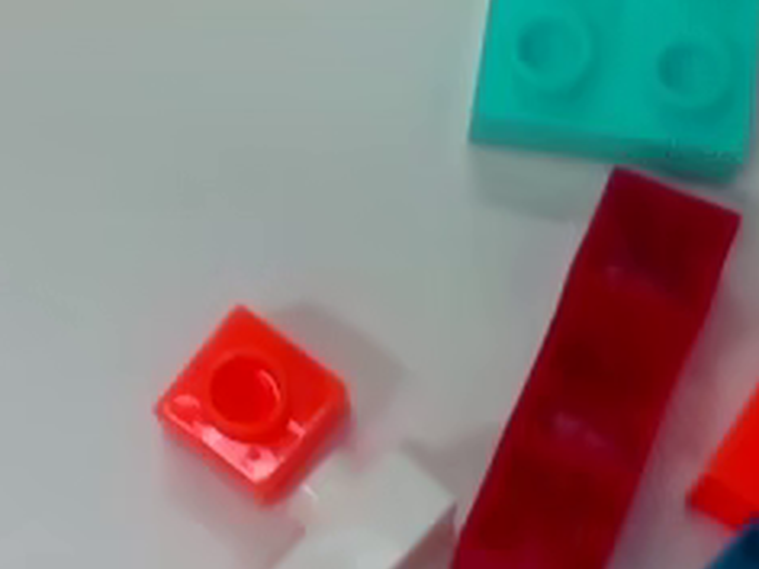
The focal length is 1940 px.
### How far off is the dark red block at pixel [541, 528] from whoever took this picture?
about 206 mm

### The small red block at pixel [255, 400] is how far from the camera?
about 212 mm

